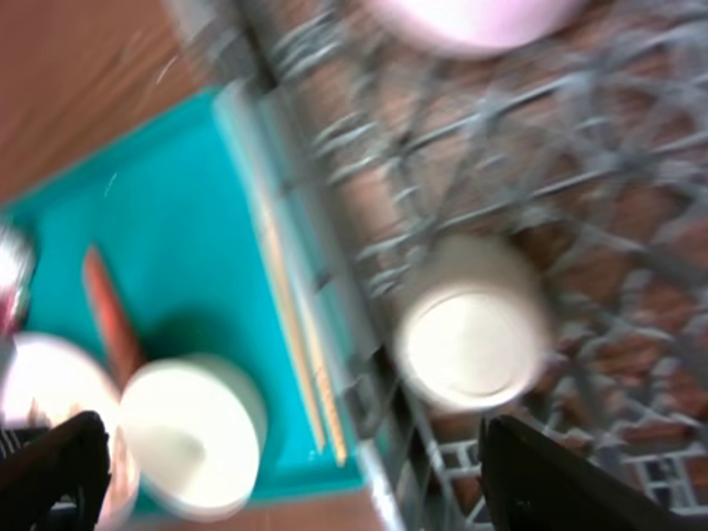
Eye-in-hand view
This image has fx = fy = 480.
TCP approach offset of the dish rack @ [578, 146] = 19 cm.
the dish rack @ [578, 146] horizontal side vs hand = Right.
